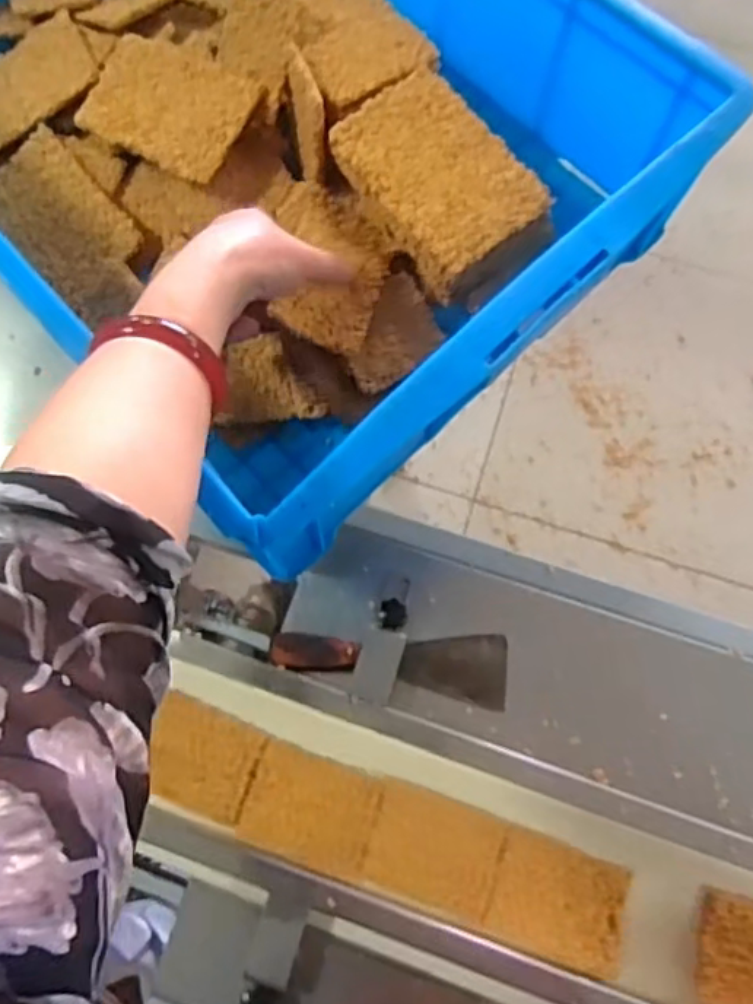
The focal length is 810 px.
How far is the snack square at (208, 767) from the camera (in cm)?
59.1
